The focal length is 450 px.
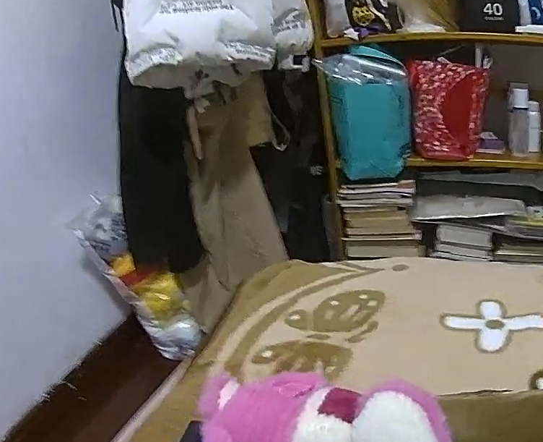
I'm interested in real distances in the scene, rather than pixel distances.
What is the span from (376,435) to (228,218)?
1067 mm

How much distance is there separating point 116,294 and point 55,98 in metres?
0.578

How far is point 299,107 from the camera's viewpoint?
1231 mm

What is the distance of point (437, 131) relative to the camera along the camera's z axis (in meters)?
1.033

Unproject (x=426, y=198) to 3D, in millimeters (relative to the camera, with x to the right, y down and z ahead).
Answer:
(405, -69, 1135)

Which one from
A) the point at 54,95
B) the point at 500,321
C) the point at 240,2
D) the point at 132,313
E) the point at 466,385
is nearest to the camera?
the point at 466,385

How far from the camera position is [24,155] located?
3.161 feet

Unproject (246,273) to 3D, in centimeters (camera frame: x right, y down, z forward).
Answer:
(-6.6, 13.8, 117.9)

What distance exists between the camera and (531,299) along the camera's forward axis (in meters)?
0.431

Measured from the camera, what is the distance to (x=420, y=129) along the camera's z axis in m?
1.055

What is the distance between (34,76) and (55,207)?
0.345 metres

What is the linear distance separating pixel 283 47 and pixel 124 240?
0.584 meters

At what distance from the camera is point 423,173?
112.3cm

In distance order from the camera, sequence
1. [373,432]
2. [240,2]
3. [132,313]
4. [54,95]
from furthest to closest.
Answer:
[132,313] > [54,95] > [240,2] > [373,432]

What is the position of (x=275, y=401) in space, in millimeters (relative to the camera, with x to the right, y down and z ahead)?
(1, 42, 99)

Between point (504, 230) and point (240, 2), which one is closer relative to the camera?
point (240, 2)

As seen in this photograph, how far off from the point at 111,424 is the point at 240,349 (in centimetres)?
76.2

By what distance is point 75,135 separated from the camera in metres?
1.096

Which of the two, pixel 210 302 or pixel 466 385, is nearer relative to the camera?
pixel 466 385

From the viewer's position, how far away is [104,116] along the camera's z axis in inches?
46.22

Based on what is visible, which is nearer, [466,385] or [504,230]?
[466,385]

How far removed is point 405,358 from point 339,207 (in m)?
0.802

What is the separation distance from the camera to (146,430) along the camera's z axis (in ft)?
1.208
